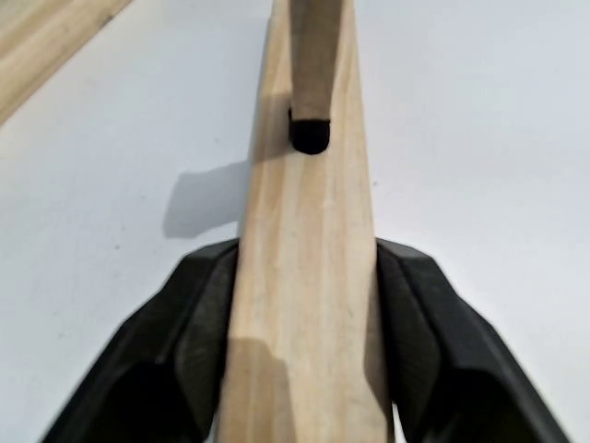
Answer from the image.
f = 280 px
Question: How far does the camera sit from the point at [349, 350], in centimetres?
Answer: approx. 7.1 centimeters

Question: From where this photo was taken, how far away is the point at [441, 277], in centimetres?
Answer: approx. 6.6 centimeters

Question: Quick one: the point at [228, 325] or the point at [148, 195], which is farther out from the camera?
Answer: the point at [148, 195]

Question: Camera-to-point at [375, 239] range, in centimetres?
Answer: approx. 8.5 centimeters

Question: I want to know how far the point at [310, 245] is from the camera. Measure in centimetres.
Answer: approx. 8.2 centimeters

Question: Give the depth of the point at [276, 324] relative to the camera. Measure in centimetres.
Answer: approx. 7.3 centimeters

